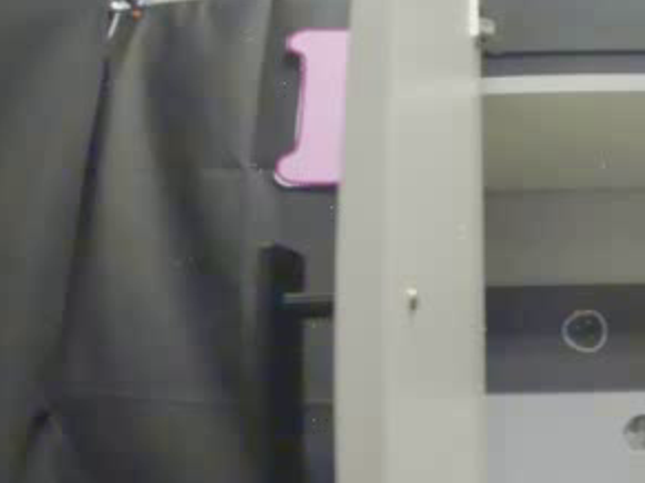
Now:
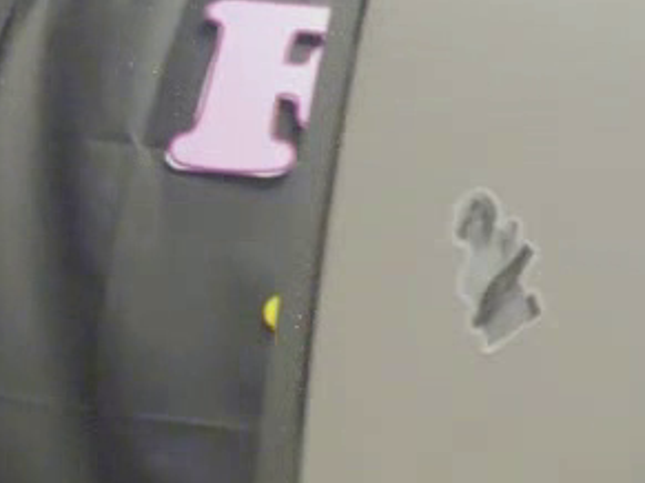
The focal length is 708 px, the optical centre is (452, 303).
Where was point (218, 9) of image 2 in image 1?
[297, 41]
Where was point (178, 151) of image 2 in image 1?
[285, 171]
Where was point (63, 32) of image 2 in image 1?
[159, 74]
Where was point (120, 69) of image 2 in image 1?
[220, 103]
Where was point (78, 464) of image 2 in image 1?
[234, 450]
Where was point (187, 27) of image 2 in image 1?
[272, 60]
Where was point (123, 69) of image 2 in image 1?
[222, 103]
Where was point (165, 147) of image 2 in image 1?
[272, 168]
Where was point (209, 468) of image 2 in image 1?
hidden
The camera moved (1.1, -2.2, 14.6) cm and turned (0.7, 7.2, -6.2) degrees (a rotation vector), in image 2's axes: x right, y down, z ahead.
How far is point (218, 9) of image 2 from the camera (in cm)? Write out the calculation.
Match in image 1: (297, 41)
Lens distortion: too large to triangulate
Estimated depth ≈ 110.0 cm
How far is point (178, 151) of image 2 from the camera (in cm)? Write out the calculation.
Match in image 1: (285, 171)
Lens distortion: too large to triangulate
Estimated depth ≈ 101.9 cm
